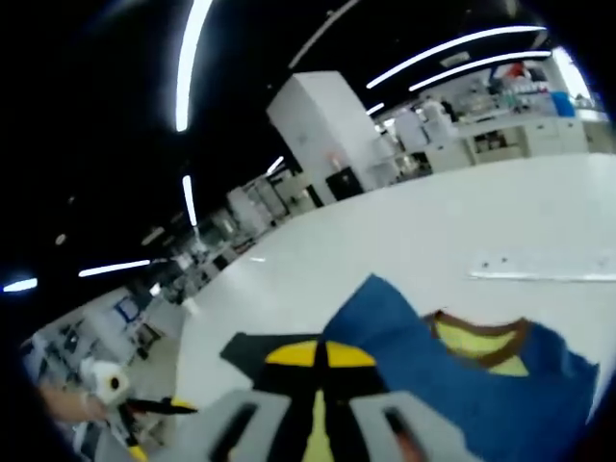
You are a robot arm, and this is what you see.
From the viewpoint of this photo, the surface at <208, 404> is 27 centimetres away.
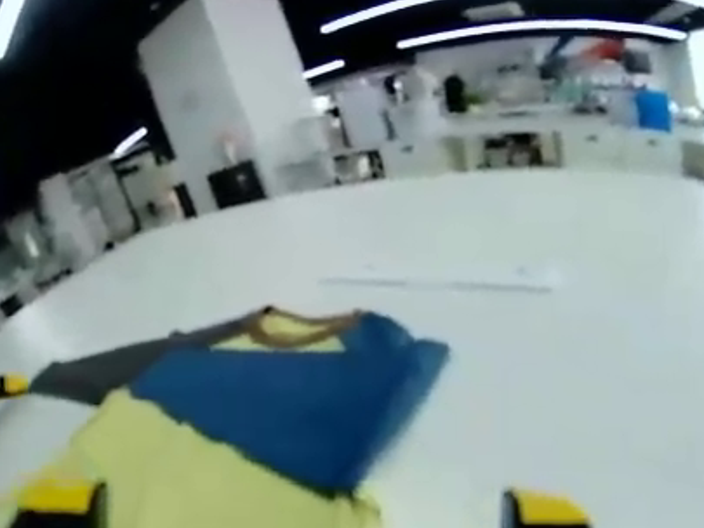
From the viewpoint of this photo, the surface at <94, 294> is 85 centimetres away.
